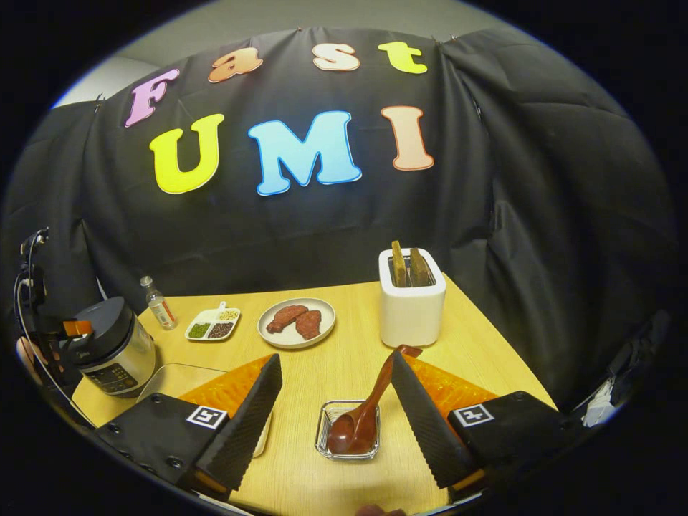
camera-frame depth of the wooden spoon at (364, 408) 21 cm
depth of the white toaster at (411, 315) 41 cm
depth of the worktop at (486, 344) 39 cm
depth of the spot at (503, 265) 75 cm
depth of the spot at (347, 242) 84 cm
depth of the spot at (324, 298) 70 cm
